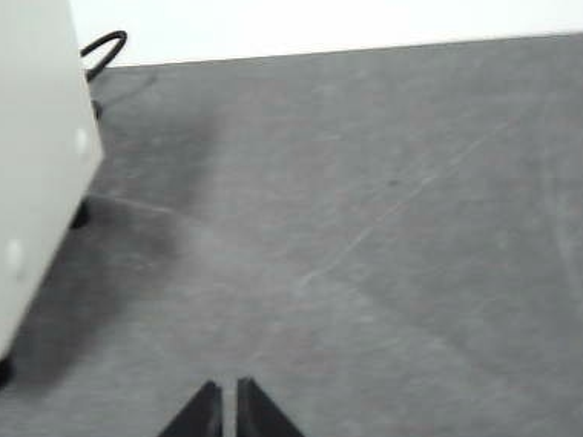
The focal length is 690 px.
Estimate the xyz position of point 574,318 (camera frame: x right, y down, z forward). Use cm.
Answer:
(12.7, 4.5, 32.6)

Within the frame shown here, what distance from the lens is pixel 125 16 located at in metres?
0.664

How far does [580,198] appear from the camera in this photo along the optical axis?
0.418m

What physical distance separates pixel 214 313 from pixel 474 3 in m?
0.452

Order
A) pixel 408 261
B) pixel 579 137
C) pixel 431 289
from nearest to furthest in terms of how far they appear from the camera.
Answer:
pixel 431 289 → pixel 408 261 → pixel 579 137

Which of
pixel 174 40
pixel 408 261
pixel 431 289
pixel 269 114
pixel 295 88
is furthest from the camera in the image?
pixel 174 40

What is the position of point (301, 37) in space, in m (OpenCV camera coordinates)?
(0.009, -0.175, 0.678)

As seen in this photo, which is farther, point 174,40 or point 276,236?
point 174,40

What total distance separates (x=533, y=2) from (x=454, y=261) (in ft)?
1.269

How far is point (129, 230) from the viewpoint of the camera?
0.414m

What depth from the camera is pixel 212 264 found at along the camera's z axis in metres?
0.378

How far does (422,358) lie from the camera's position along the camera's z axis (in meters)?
0.308

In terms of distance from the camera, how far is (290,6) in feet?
2.176

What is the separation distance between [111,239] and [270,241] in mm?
96

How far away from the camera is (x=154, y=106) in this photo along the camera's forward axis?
593 millimetres

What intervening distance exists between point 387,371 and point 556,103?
1.057 feet

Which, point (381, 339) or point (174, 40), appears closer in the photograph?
point (381, 339)

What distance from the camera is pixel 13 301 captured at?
287 mm

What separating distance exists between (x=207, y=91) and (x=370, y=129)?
0.169 m

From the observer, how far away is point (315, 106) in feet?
1.867

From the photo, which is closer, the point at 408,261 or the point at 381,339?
the point at 381,339

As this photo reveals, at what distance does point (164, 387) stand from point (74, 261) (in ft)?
0.407

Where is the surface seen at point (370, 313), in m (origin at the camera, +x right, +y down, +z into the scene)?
(0.038, 0.046, 0.336)
